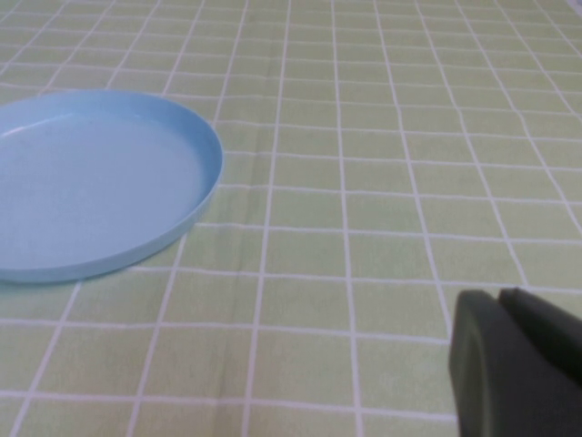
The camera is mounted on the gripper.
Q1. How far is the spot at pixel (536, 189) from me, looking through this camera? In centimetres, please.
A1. The range from the camera to the spot at pixel (536, 189) is 39.0 cm.

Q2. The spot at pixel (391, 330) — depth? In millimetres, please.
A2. The spot at pixel (391, 330) sits 292 mm from the camera.

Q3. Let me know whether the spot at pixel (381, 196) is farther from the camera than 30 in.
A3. No

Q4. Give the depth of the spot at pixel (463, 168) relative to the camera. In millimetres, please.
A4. From the viewpoint of this photo, the spot at pixel (463, 168) is 407 mm away.

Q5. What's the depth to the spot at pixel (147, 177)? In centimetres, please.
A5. The distance from the camera to the spot at pixel (147, 177) is 37.7 cm.

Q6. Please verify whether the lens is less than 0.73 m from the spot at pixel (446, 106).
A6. Yes

